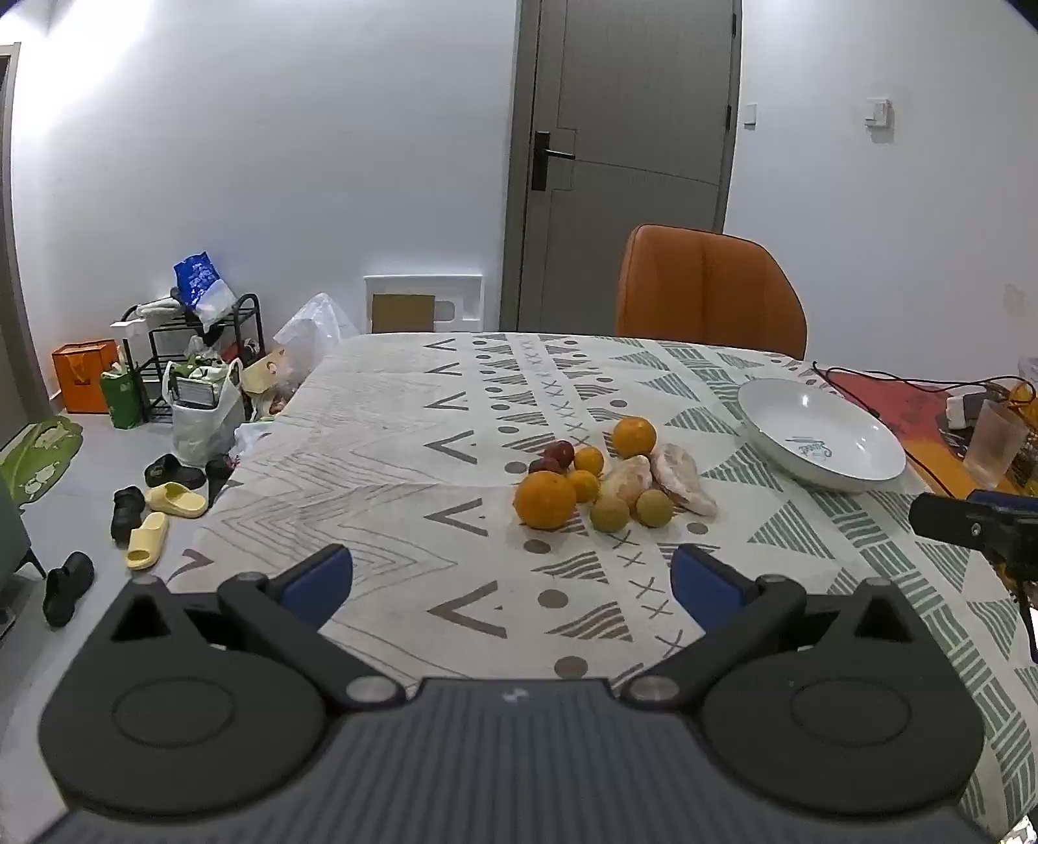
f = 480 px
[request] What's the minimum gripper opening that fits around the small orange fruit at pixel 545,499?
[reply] 4.1 cm
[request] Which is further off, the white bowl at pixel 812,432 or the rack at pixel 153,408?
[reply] The rack
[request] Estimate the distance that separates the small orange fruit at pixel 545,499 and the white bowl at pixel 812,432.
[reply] 35.2 cm
